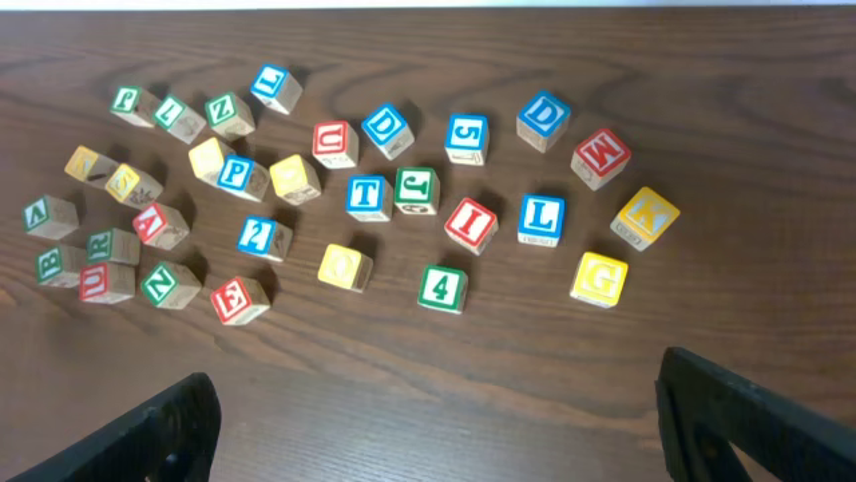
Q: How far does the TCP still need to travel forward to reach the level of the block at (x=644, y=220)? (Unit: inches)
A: Around 8.2 inches.
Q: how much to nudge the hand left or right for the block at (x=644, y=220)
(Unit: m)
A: Right by 0.152 metres.
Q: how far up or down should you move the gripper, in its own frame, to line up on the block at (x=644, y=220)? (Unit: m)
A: Down by 0.042 metres.
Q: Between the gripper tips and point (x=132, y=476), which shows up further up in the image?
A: The gripper tips.
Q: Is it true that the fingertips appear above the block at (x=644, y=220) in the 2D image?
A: No.
